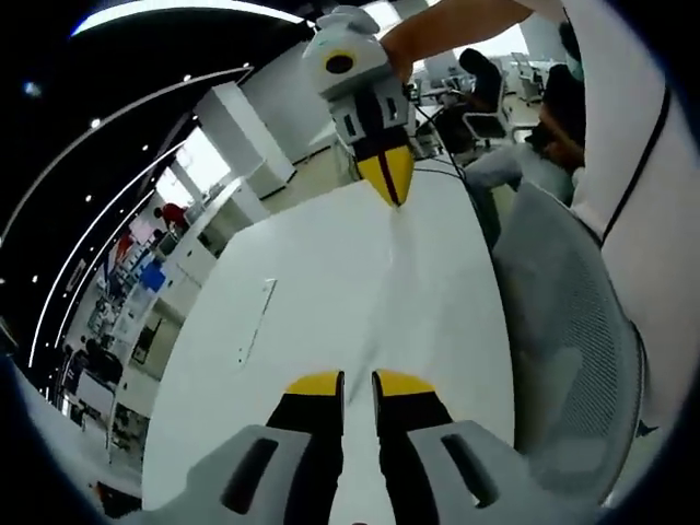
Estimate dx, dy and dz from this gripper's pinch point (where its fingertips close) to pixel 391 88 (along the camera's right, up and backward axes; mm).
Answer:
(36, 215, -47)

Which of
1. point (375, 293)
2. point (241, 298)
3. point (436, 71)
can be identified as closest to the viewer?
point (375, 293)

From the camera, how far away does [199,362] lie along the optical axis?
0.598 metres

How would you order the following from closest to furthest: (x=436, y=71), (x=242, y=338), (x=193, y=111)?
(x=242, y=338)
(x=436, y=71)
(x=193, y=111)

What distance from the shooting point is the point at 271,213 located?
3423 mm

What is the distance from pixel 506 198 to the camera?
1070 mm

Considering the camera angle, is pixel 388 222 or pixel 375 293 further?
pixel 388 222

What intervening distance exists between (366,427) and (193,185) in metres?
6.536

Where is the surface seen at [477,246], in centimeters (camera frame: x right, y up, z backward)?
(24.7, 3.3, -42.2)

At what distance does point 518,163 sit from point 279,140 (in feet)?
16.243

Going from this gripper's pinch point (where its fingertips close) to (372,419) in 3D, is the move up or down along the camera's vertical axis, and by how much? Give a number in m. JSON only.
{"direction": "down", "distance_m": 0.193}

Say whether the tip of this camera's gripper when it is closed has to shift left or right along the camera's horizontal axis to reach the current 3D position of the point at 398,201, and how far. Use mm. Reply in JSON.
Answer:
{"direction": "right", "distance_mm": 40}

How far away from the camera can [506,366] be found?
256 mm

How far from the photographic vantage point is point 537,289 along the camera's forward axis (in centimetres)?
25.5

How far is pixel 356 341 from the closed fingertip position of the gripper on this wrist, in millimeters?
306

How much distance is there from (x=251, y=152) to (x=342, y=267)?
4.107 metres

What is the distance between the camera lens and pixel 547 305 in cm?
23.2

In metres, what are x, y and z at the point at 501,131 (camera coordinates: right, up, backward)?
(1.149, 1.029, -1.333)

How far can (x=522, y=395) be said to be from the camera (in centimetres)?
22.2

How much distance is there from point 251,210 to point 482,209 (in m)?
2.924

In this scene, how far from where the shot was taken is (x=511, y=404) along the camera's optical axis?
0.713 ft

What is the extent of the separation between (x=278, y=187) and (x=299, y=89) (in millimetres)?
2141

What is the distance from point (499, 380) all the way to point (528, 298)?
0.128 metres

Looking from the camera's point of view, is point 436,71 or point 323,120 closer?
point 436,71

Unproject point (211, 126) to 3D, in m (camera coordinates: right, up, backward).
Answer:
(-2.746, 2.603, -3.209)

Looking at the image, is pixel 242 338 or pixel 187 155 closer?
pixel 242 338

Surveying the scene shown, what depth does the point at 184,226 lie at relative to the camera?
3342 millimetres
